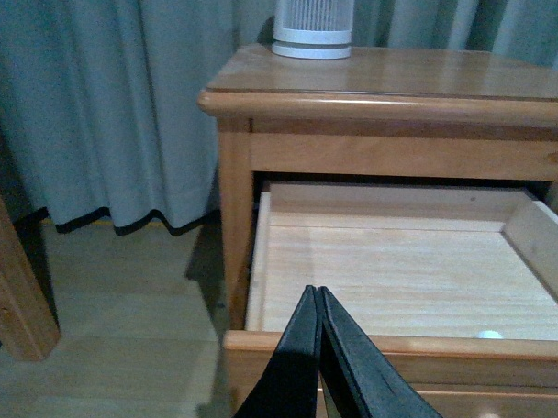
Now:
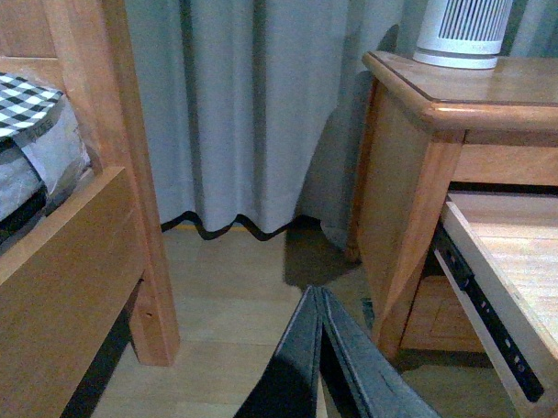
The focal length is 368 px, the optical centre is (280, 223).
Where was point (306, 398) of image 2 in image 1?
on the gripper
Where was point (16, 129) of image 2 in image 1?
out of view
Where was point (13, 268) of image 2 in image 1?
out of view
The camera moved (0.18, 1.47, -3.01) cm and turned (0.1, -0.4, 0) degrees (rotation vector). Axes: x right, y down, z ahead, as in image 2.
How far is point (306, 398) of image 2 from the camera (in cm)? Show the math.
In image 1: it moves with the camera, so can't triangulate
Depth ≈ 6.2 cm
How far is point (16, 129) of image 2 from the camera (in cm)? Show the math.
In image 1: out of view, so can't triangulate
Depth ≈ 29.6 cm
